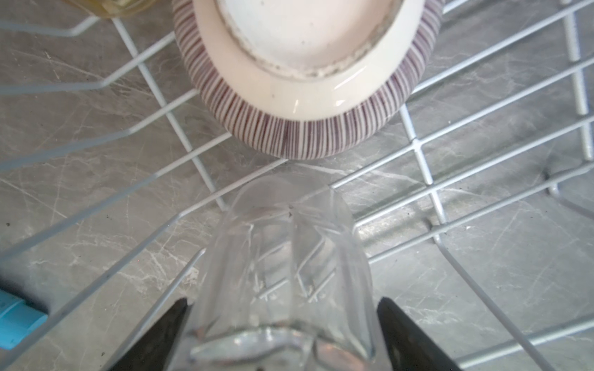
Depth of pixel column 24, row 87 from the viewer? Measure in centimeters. 13.8 cm.
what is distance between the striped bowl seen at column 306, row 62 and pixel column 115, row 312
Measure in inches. 9.1 in.
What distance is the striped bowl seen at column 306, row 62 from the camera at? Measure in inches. 2.5 in.
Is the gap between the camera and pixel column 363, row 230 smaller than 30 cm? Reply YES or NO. YES.
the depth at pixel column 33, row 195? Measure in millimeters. 158 mm.
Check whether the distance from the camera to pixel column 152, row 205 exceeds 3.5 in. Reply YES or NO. YES.
